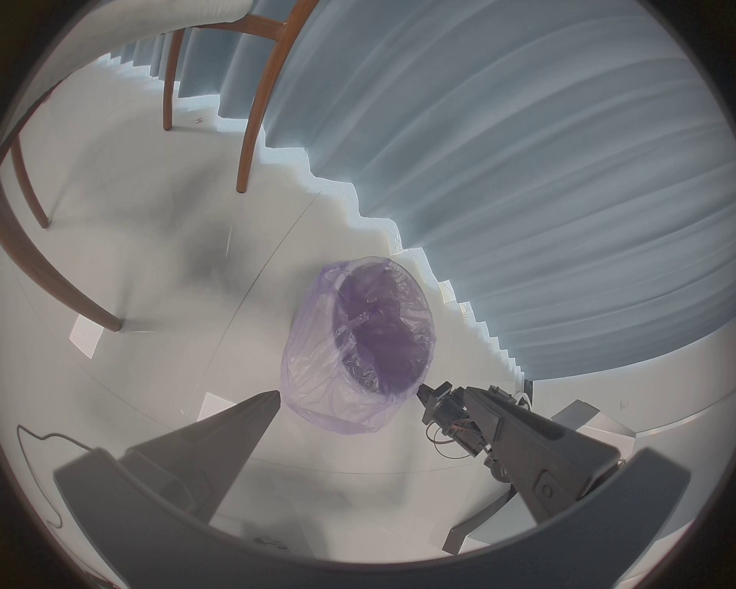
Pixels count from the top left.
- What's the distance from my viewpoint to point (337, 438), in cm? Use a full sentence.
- Seen from the camera, point (337, 438) lies at a depth of 43.1 cm.
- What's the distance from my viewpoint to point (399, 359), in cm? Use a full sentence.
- Seen from the camera, point (399, 359) lies at a depth of 36.6 cm.
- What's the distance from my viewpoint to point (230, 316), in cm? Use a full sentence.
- Seen from the camera, point (230, 316) lies at a depth of 36.2 cm.
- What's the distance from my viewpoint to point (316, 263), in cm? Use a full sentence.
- Seen from the camera, point (316, 263) lies at a depth of 52.2 cm.
